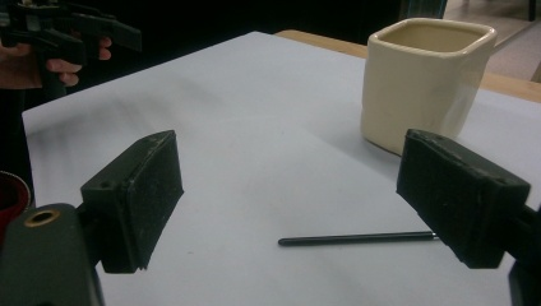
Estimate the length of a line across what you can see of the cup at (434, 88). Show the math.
Actual size ≈ 9.5 cm
Edges: (364, 80), (476, 93)
Size in pixels = √((476 - 364)² + (93 - 80)²) = 113 px
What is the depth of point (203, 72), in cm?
52.2
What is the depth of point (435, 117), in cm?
22.8
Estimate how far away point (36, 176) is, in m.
0.33
